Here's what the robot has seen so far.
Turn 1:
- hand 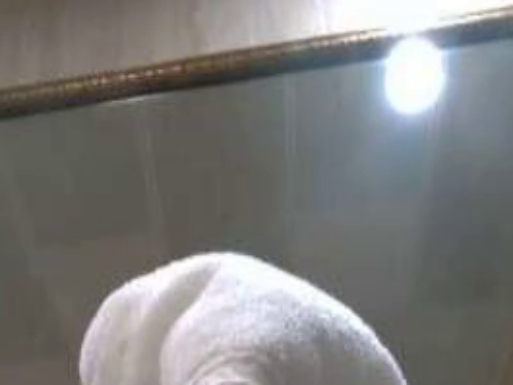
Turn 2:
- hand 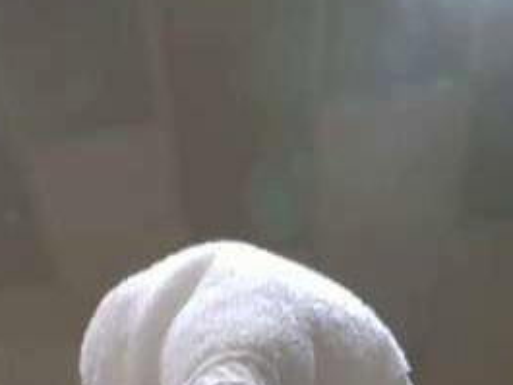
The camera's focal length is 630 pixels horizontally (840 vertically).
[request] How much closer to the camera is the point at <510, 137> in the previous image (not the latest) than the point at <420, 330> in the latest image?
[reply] 23 cm
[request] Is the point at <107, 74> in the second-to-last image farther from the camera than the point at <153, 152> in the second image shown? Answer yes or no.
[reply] no
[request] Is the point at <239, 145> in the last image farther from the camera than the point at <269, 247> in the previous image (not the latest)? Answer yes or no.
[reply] no
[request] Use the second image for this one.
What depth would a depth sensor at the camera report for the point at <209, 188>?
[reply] 129 cm
